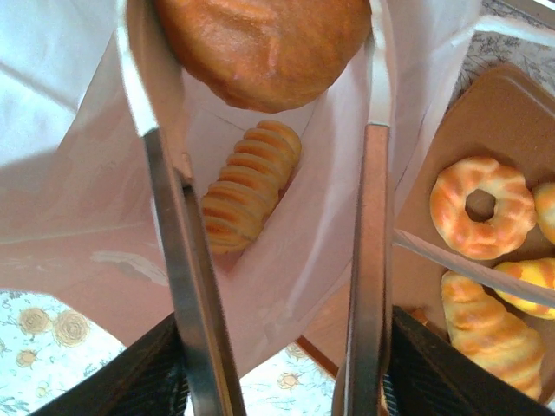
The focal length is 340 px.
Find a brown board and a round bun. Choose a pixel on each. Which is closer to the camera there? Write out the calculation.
Brown board: at (486, 113), depth ≈ 36.9 cm
Round bun: at (261, 65), depth ≈ 12.2 cm
Compare the depths: 12.2 < 36.9
Answer: round bun
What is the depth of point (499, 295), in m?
0.34
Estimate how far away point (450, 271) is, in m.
0.34
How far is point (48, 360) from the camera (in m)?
0.35
